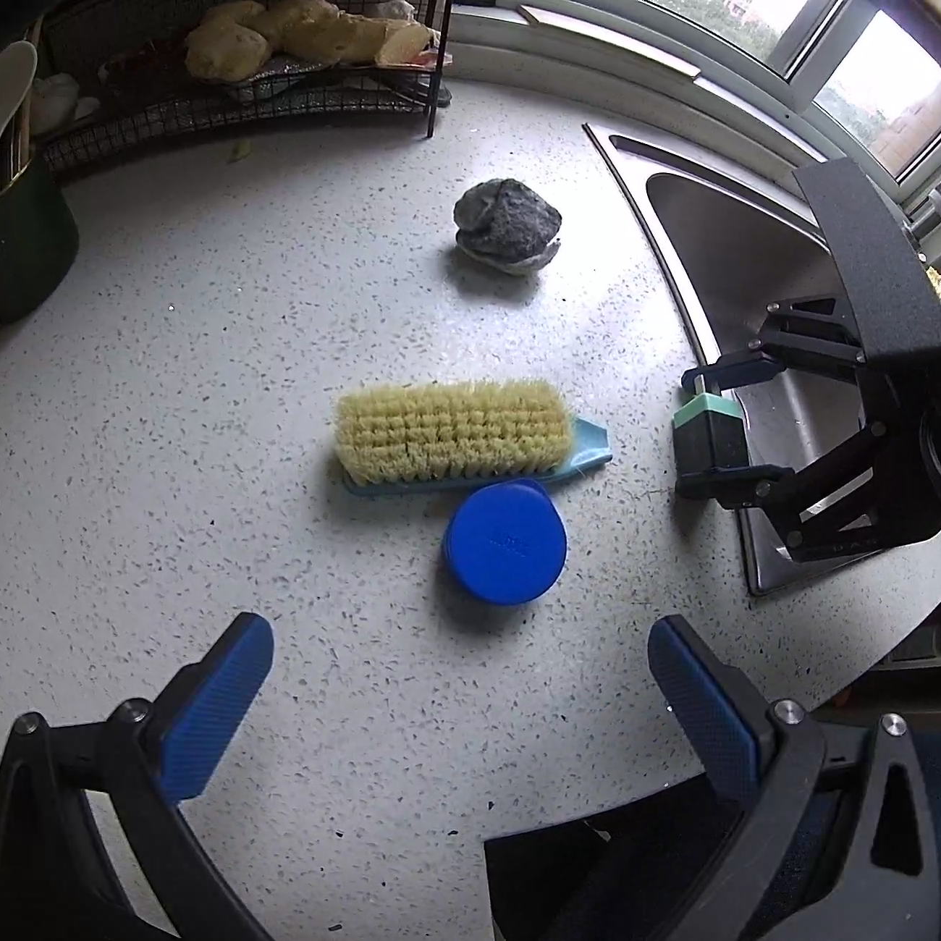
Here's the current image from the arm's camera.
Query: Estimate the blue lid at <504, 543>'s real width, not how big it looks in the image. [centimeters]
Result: 4.4 centimeters
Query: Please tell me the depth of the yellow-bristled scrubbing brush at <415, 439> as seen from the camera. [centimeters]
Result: 15.8 centimeters
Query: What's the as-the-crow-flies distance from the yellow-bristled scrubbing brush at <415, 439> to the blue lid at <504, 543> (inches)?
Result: 1.9 inches
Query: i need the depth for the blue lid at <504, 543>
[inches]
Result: 6.3 inches
